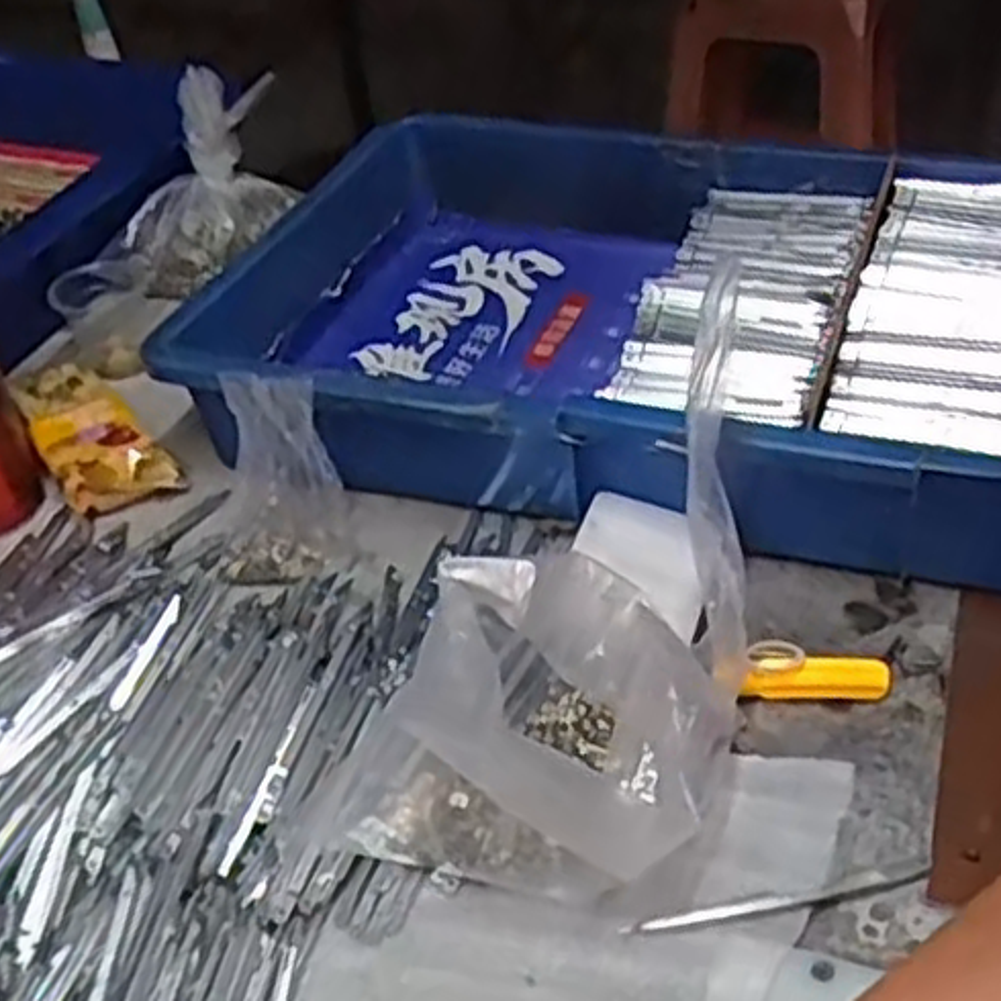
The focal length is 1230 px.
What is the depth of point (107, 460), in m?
0.603
